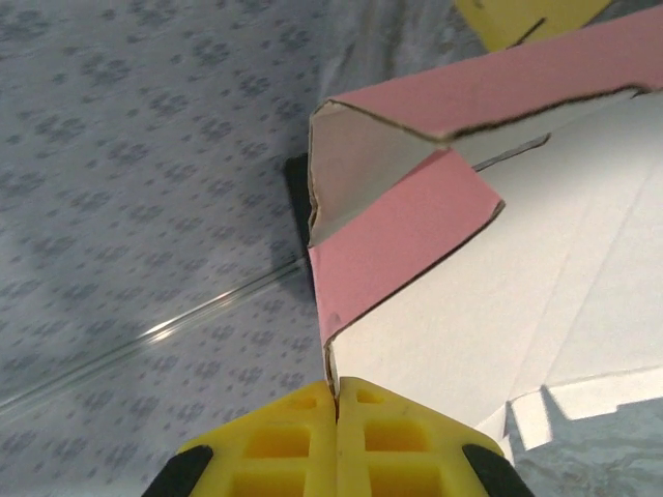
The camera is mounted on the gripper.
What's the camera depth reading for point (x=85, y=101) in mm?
About 468 mm.
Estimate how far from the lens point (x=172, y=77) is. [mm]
Maybe 511 mm.
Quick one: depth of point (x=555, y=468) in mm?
Close to 560 mm.
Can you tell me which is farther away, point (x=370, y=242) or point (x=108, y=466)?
It would be point (x=108, y=466).
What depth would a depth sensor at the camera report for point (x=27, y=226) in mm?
It's 526 mm away.
